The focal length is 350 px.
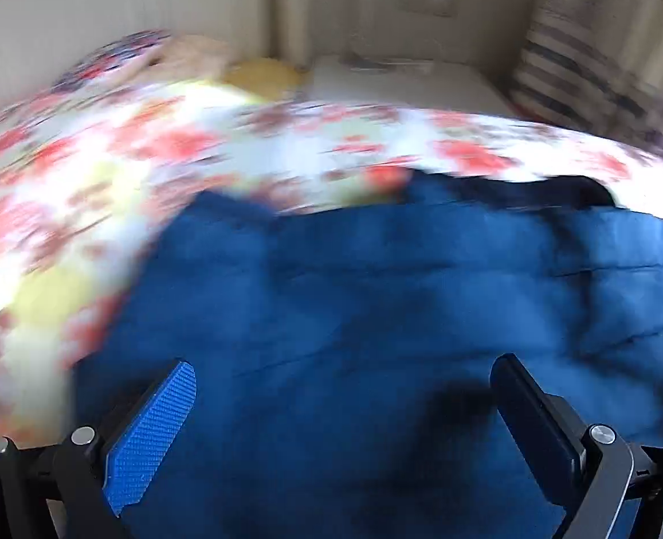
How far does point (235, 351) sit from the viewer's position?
0.443 ft

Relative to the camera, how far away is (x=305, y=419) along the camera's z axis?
0.118 metres

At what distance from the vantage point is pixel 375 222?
0.183 m

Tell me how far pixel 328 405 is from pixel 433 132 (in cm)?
32.4

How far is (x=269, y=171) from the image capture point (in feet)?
0.987

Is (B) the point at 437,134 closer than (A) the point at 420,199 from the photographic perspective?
No

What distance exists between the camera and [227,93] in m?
0.401

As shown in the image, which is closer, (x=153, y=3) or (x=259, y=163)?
(x=259, y=163)

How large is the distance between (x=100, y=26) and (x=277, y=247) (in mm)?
1211

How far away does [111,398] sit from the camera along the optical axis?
11.4 centimetres

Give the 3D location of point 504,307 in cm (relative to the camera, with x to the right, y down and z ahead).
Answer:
(7.7, 1.7, 14.5)

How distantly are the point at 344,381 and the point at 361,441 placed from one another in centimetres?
2.4

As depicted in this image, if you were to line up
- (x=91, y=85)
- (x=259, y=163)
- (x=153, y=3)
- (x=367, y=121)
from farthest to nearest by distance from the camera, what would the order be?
(x=153, y=3) → (x=91, y=85) → (x=367, y=121) → (x=259, y=163)

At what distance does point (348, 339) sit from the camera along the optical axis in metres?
0.138

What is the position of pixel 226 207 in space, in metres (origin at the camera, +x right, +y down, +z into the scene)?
(-0.060, -0.035, 0.193)

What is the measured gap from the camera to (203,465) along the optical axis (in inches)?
4.20

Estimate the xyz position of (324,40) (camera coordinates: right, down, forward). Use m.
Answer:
(-0.028, -0.688, 0.911)

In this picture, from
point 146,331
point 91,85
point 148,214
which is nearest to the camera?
point 146,331

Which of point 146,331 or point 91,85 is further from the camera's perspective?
point 91,85

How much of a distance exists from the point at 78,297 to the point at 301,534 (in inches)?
8.12

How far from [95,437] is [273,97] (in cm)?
83.1

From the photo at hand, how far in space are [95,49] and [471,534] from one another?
54.54 inches

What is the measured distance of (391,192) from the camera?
11.13 inches
